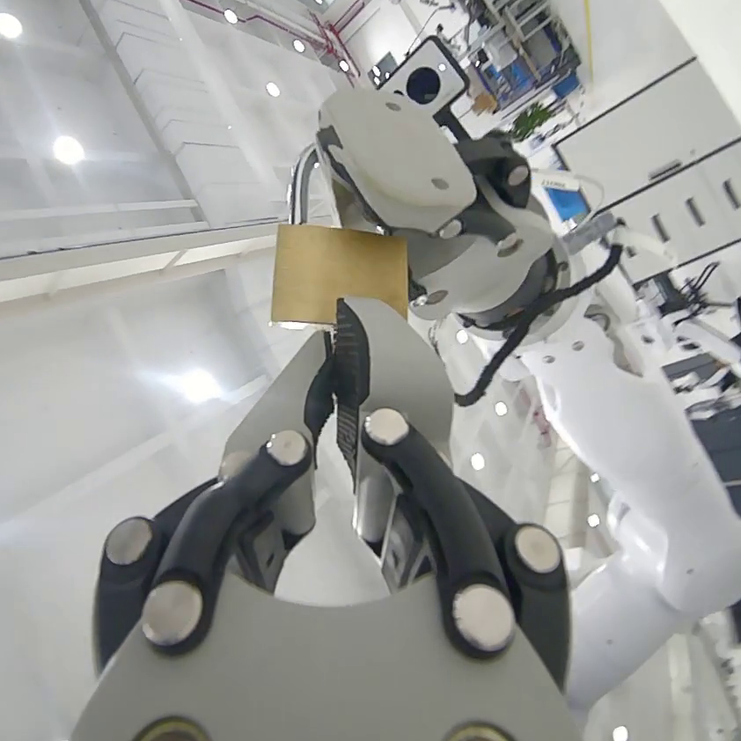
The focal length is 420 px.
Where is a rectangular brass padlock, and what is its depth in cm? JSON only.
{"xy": [340, 271], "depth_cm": 14.3}
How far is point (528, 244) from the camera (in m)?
0.172
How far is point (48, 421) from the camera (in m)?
2.610
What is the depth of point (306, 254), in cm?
14.5
